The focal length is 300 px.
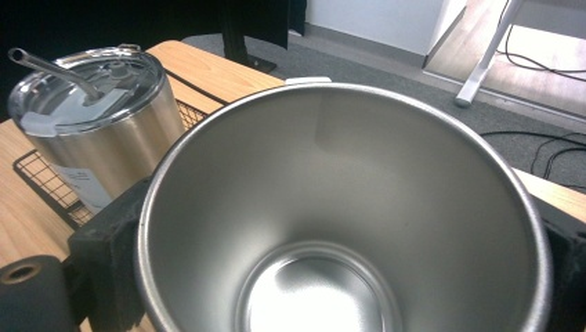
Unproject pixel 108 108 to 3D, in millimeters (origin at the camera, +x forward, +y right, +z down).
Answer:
(165, -101, -32)

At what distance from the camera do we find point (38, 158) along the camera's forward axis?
37.2 cm

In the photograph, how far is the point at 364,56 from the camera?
5.801 ft

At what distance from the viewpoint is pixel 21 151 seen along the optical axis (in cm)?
38.3

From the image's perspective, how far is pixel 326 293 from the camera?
103 millimetres

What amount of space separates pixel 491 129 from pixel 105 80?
1.564 m

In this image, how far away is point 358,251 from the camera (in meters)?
0.107

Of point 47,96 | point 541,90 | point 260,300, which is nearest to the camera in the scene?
point 260,300

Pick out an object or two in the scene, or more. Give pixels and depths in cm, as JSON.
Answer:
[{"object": "lidded tumbler", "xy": [97, 118], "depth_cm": 16.0}, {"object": "open stainless steel cup", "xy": [346, 208], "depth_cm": 10.4}]

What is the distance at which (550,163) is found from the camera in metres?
1.224

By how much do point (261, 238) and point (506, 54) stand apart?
7.086ft

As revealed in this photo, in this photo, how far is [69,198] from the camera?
329 millimetres

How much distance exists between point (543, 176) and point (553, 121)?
0.386 metres

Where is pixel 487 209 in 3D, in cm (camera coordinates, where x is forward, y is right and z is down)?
(7.3, 4.8, 1.0)

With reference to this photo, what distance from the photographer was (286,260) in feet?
0.361

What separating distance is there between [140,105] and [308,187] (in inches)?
4.72

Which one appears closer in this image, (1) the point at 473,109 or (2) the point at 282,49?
(1) the point at 473,109

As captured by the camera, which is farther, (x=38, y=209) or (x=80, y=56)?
(x=38, y=209)
